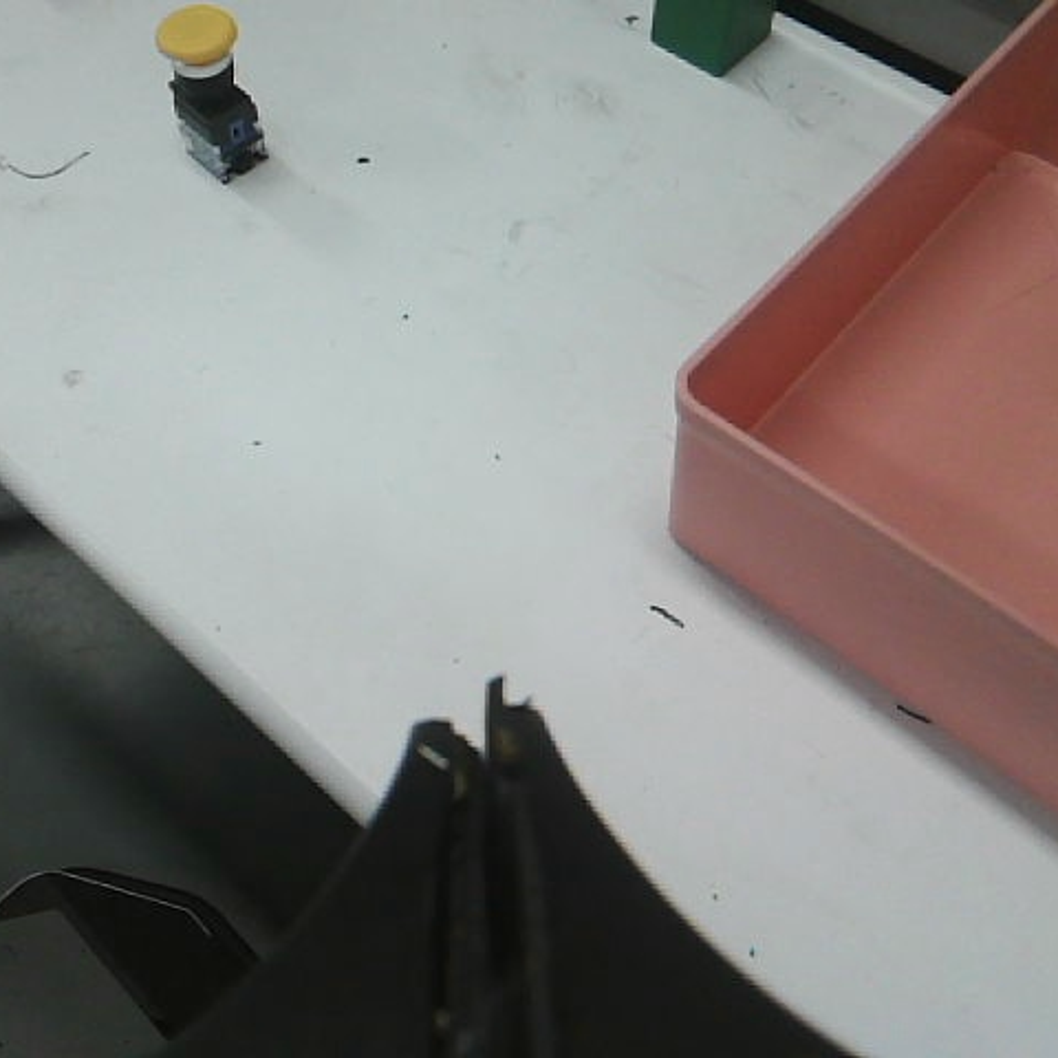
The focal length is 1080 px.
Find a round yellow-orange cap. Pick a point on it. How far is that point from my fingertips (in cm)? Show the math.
Where the fingertips would meet: pixel (488, 801), depth ~ 11.7 cm
Round yellow-orange cap: pixel (195, 34), depth ~ 50.0 cm
Ahead = object depth - fingertip depth = 50.0 - 11.7 = 38.3 cm
Right of the fingertips ~ -12.5 cm
Down from the fingertips ~ -24.7 cm
Straight-line distance = sqrt(ahead**2 + right**2 + down**2) = sqrt(38.3**2 + (-12.5)**2 + (-24.7)**2) = 47.3 cm
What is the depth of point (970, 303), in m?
0.51
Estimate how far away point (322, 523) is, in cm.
46.0
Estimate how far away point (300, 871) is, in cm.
114.8
